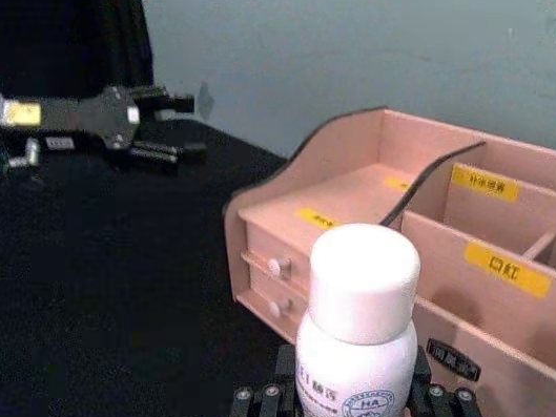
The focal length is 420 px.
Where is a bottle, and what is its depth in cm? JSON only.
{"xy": [356, 335], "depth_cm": 11.8}
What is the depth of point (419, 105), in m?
0.469
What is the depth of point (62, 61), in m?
0.814
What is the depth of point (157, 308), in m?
0.340
